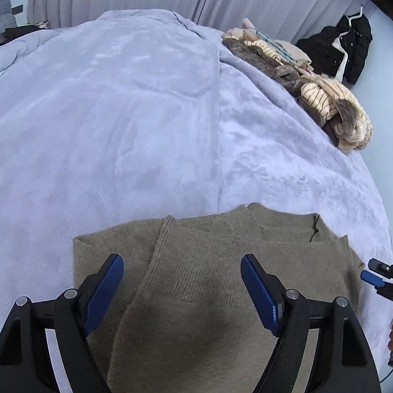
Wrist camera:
Checking: how far is the lavender blanket at (89, 135) from the bed at (104, 135), in cm? Just the number.
2.1
distance the point at (217, 123) and the point at (39, 179)
Measure in cm. Just the number.
27.6
Report the depth value at the lavender blanket at (89, 135). Measure in cm. Just the number.
20.5
Determine whether the bed at (104, 135) is positioned farther from the camera than the point at (333, 171).
no
Check whether the distance from the camera to the point at (127, 115) is below 60 centimetres.
yes
quick q: the point at (39, 179) under 40 centimetres from the cam?
yes
